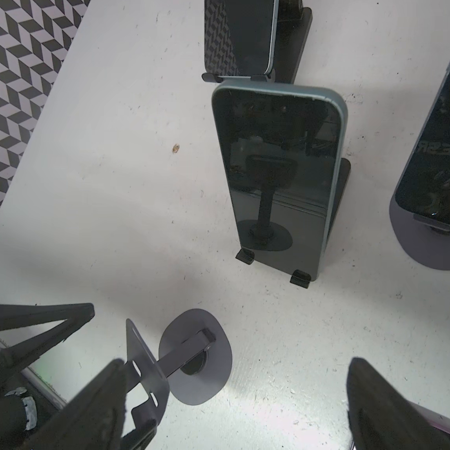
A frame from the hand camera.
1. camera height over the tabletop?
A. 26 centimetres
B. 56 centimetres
A. 26 centimetres
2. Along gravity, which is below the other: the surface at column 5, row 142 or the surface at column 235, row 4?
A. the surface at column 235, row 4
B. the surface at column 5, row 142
B. the surface at column 5, row 142
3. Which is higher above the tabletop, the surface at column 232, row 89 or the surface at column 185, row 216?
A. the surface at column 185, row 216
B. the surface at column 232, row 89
B. the surface at column 232, row 89
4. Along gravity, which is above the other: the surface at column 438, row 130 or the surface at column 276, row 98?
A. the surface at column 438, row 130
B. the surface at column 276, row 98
B. the surface at column 276, row 98
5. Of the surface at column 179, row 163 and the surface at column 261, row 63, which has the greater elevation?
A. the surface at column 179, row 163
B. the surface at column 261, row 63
B. the surface at column 261, row 63
